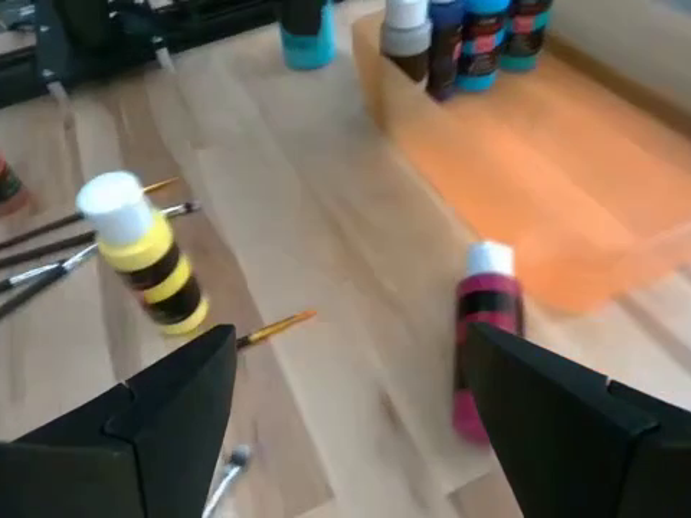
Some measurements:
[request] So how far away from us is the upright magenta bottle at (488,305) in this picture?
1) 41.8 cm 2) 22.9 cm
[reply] 2
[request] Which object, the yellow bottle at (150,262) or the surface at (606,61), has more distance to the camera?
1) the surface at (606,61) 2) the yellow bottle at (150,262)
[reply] 1
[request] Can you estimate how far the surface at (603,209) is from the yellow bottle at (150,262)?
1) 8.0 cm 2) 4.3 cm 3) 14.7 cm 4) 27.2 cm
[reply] 4
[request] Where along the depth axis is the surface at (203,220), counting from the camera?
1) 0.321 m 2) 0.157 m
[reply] 1
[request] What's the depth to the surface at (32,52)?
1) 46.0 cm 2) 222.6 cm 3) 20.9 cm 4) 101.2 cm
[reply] 1
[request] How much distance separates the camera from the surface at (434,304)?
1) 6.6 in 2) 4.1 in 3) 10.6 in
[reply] 3
